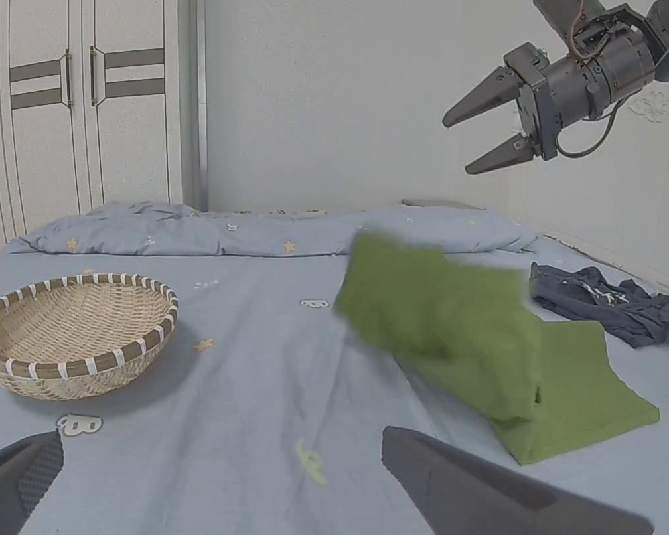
From the camera's viewpoint, is pixel (146,18) closer in than pixel (531,200)? Reply YES or NO.
=> YES
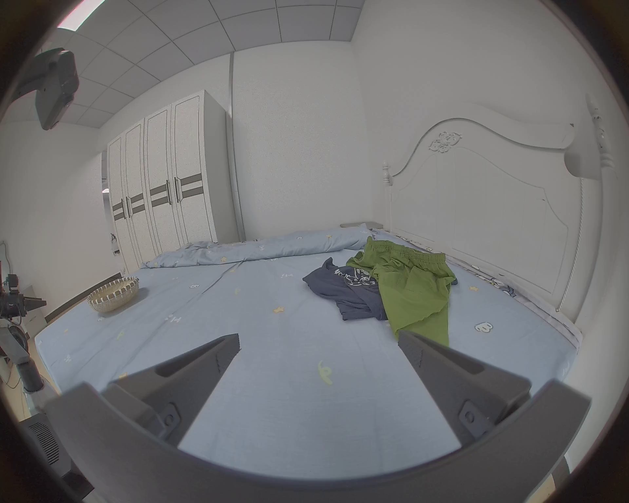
From the camera's viewpoint, is pixel (415,158) closer in than pixel (222,171)? Reply YES or NO.
=> YES
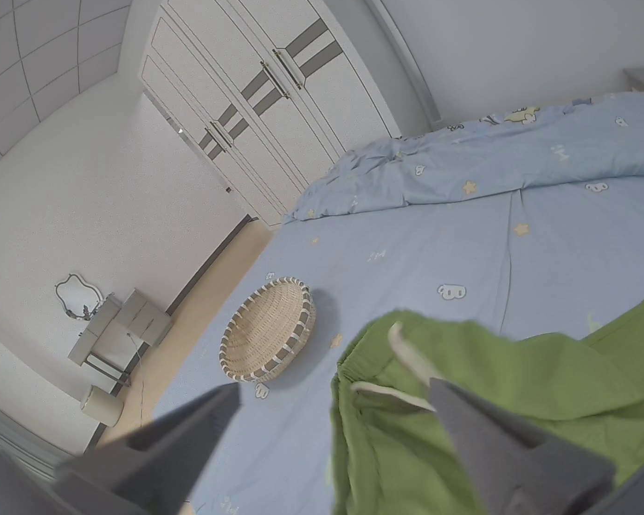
From the camera's viewpoint, is pixel (364,179) closer in than pixel (113,192)? Reply YES or NO.
=> YES
